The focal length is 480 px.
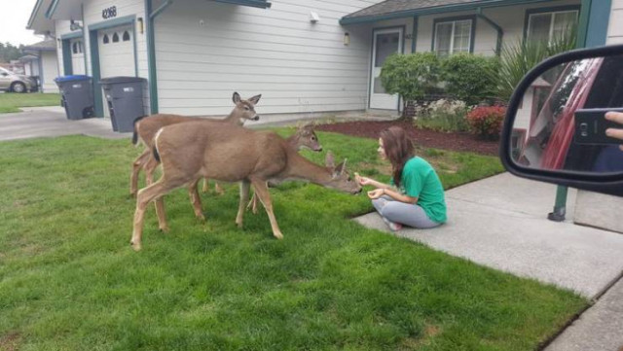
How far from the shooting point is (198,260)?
4449 millimetres

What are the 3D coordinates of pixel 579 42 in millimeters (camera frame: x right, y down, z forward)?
(3041, -1512, 5469)

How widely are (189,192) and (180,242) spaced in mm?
1343

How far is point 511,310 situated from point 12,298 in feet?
12.4

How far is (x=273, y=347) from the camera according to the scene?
3.12m

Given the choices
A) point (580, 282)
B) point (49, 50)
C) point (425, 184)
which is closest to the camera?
point (580, 282)

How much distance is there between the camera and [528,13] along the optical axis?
13.9m

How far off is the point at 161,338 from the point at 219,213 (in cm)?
281

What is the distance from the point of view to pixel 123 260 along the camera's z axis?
4406 mm

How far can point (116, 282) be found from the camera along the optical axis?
3988 millimetres

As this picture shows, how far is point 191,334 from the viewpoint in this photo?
322cm

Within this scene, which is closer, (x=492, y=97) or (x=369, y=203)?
(x=369, y=203)

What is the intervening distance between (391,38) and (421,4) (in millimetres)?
1989

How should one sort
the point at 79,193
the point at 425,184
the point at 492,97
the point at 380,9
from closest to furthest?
the point at 425,184 → the point at 79,193 → the point at 492,97 → the point at 380,9

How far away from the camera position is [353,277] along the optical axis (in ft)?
13.5

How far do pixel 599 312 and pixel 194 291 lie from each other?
10.2 feet

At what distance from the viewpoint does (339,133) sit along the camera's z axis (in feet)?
41.5

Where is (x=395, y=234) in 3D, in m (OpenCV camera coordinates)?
(0.92, 0.65, 5.27)

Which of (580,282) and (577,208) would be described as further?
(577,208)

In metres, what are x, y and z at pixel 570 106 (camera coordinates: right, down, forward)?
(0.95, -0.25, 1.76)

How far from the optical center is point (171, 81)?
1340 centimetres

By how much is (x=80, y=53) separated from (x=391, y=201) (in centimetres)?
1646

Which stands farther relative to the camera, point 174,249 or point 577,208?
point 577,208
